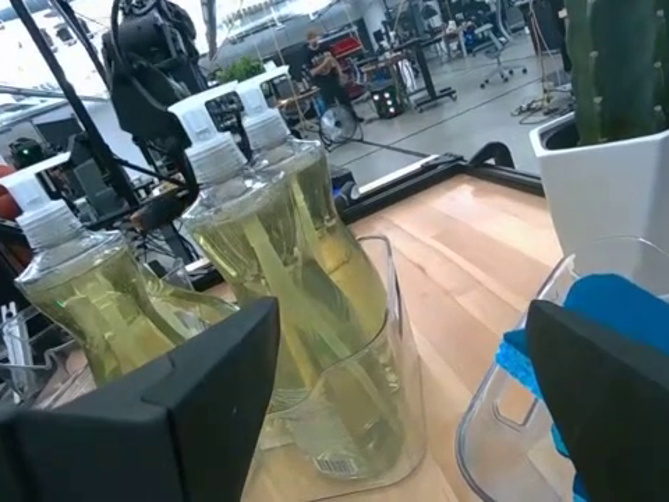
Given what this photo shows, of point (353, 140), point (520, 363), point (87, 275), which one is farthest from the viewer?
point (353, 140)

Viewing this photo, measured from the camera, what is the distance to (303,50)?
165.87 inches

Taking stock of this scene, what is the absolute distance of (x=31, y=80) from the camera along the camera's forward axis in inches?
139.52

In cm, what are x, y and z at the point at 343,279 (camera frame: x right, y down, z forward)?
(0.6, 1.7, 27.4)

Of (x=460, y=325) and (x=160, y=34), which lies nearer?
(x=460, y=325)

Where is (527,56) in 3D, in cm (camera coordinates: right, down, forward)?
(193.0, -194.2, 440.6)

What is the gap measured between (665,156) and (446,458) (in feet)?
0.710

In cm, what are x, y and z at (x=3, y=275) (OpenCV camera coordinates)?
(-49.5, 3.7, 71.0)

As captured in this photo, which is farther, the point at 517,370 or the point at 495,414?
the point at 495,414

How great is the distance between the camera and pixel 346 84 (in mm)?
4366

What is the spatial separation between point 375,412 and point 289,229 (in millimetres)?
116

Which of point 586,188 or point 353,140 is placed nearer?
point 586,188

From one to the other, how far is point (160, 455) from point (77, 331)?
241 millimetres

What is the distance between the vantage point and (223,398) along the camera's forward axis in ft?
0.244

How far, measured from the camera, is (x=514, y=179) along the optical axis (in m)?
0.557

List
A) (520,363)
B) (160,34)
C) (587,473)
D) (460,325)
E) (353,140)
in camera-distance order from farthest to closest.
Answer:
(353,140), (160,34), (460,325), (520,363), (587,473)

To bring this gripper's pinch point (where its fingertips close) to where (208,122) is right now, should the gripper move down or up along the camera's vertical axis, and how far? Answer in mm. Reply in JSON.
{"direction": "up", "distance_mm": 84}

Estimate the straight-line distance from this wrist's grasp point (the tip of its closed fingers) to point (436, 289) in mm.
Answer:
330

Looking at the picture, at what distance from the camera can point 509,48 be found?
451.5cm

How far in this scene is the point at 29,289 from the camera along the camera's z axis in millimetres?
257

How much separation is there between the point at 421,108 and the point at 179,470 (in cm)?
485.0

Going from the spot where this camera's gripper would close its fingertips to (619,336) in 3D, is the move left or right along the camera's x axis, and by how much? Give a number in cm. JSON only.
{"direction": "right", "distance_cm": 3.6}

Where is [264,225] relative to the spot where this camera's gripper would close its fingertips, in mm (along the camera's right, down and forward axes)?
(-53, -32, 129)

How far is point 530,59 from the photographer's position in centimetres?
435.6

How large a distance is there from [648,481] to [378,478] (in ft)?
0.762

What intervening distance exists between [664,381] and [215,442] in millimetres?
69

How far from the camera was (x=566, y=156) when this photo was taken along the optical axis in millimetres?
288
